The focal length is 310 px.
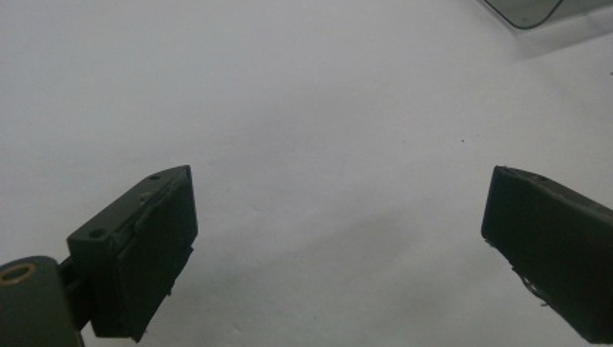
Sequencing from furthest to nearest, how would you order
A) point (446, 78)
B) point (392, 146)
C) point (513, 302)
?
point (446, 78), point (392, 146), point (513, 302)

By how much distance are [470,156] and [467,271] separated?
0.054 metres

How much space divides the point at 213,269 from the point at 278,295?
0.087ft

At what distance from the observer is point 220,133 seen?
0.480ft

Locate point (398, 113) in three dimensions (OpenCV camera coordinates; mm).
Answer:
(45, -30, 156)

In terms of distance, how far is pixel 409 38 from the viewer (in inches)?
7.17

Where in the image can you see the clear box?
(524, 12)

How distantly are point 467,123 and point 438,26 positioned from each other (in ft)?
0.238

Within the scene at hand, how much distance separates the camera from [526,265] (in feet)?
0.265

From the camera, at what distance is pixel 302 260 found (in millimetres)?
121

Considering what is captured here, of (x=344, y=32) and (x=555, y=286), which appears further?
(x=344, y=32)

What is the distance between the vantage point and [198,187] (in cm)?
13.3

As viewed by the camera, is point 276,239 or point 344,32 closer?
point 276,239

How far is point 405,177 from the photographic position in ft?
0.457

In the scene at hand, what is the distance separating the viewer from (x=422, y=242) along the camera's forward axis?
12.6 centimetres

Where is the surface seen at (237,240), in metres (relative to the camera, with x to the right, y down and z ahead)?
(-0.027, 0.026, 0.124)

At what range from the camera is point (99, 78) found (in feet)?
0.522

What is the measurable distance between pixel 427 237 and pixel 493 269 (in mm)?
28
